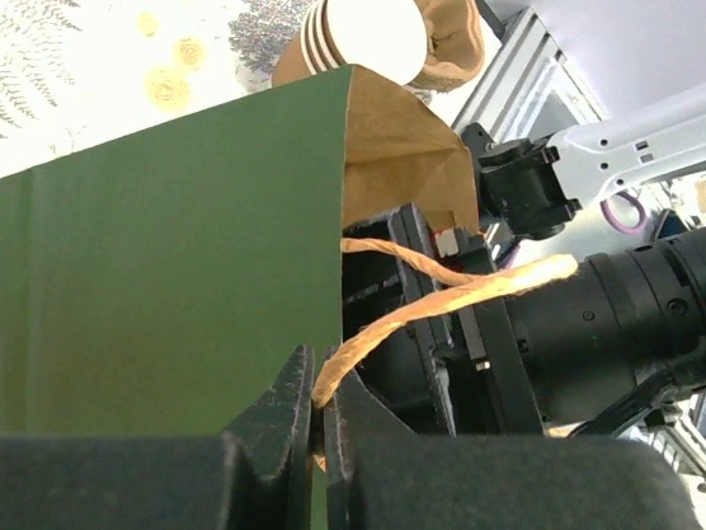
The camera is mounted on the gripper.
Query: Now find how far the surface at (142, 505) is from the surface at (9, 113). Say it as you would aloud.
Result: forty-four centimetres
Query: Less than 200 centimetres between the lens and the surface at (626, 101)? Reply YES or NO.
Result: YES
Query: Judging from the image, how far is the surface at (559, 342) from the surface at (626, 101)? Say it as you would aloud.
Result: seventy-one centimetres
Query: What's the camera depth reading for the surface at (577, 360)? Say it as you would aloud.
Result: eighteen centimetres
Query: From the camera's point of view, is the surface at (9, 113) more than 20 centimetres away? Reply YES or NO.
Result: YES
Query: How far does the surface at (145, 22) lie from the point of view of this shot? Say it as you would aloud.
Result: forty-four centimetres
